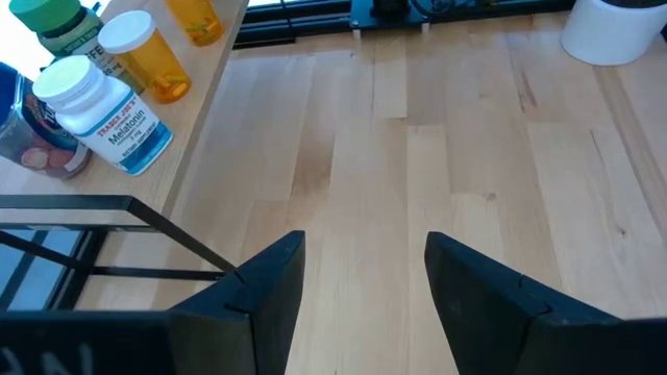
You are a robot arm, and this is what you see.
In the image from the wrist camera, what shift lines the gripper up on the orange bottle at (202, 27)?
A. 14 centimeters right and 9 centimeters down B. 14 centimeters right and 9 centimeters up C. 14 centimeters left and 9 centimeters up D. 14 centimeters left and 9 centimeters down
C
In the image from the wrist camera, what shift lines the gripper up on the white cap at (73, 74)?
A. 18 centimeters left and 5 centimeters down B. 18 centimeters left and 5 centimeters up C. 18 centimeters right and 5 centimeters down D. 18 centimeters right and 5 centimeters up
B
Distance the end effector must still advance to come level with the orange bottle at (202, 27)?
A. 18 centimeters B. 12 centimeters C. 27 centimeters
C
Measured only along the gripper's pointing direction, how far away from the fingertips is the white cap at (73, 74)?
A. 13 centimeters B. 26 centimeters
A
